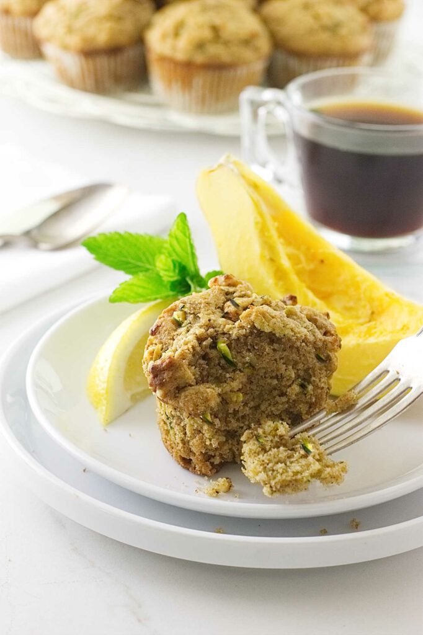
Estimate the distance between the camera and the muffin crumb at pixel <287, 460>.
34.5 cm
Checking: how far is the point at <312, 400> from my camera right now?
36.9 cm
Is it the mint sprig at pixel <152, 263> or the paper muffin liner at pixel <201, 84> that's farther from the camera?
the paper muffin liner
